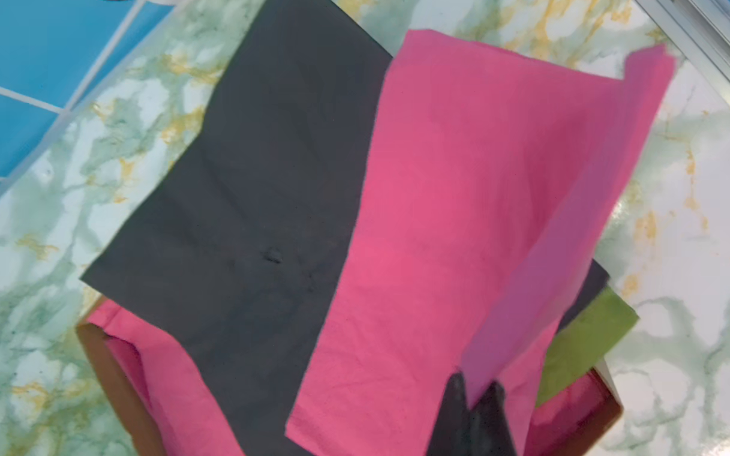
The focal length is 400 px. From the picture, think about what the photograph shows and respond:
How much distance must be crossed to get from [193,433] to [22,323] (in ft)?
0.658

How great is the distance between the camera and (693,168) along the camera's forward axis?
7.09 inches

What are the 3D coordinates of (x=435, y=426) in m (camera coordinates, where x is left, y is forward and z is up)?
(-0.014, 0.079, -0.034)

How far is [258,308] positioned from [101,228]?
0.174 metres

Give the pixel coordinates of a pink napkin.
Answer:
[454, 221]

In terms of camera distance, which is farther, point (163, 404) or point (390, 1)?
point (163, 404)

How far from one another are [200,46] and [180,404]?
0.215 meters

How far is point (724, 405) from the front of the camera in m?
0.184

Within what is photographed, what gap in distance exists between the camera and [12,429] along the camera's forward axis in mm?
389

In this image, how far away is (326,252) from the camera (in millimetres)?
220

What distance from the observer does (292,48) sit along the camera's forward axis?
7.78 inches

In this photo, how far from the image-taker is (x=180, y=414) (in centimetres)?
26.8

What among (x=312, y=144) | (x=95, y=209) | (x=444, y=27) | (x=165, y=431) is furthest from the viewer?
(x=95, y=209)

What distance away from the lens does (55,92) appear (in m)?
0.372

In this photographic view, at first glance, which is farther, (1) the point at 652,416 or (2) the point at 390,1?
(2) the point at 390,1

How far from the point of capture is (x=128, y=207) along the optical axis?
34.0cm

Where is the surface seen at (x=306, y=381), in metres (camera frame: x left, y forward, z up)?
(0.025, 0.223, -0.069)

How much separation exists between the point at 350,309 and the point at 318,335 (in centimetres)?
3.1
